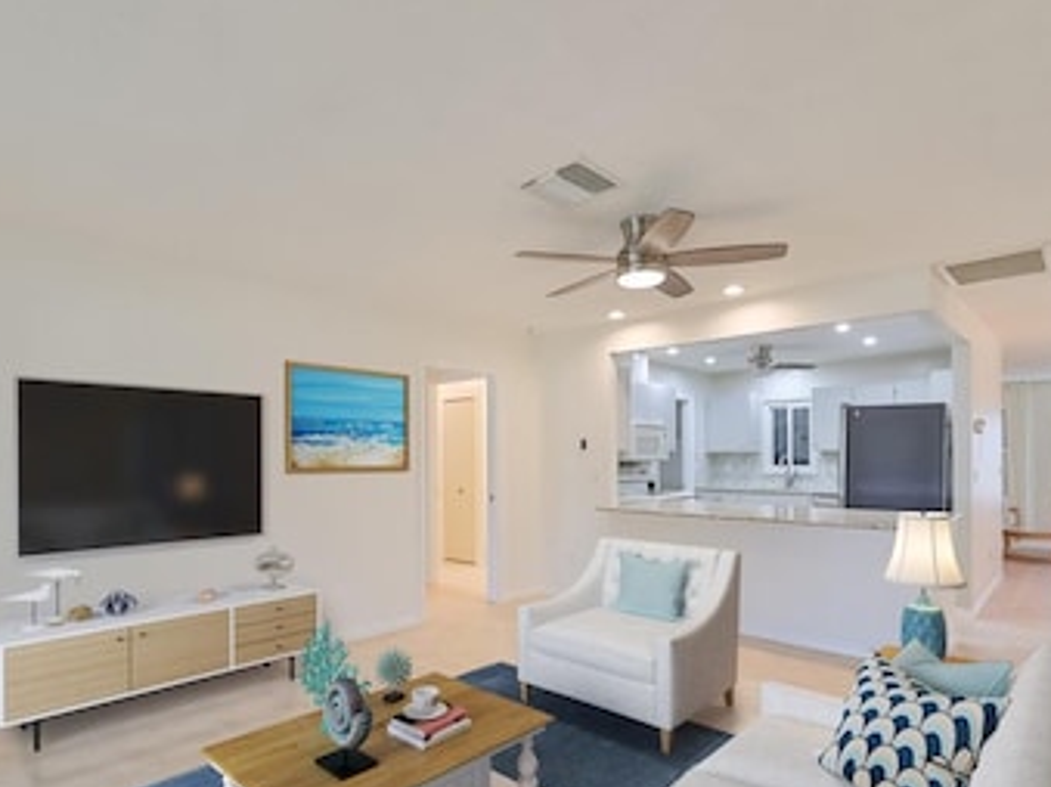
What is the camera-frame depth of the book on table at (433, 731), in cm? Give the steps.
Edges: (387, 734), (471, 724)
True span across the view ~ 27.2 cm
Apparent span = sqrt((471 - 387)**2 + (734 - 724)**2) = 85 px
Focal length ~ 690 px
Depth = focal length * true span / apparent span = 690 * 27.2 / 85 = 220.8 cm
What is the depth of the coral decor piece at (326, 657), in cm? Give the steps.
Edges: (297, 683), (344, 641)
True span across the view ~ 20.0 cm
Apparent span = sqrt((344 - 297)**2 + (683 - 641)**2) = 63 px
Depth = focal length * true span / apparent span = 690 * 20.0 / 63 = 219.0 cm
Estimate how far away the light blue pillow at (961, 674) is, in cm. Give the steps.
Edges: (894, 659), (1012, 687)
True span across the view ~ 33.9 cm
Apparent span = sqrt((1012 - 894)**2 + (687 - 659)**2) = 121 px
Depth = focal length * true span / apparent span = 690 * 33.9 / 121 = 193.3 cm
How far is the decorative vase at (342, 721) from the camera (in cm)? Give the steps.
Edges: (340, 676), (347, 778)
True span across the view ~ 30.2 cm
Apparent span = sqrt((347 - 340)**2 + (778 - 676)**2) = 102 px
Depth = focal length * true span / apparent span = 690 * 30.2 / 102 = 204.3 cm
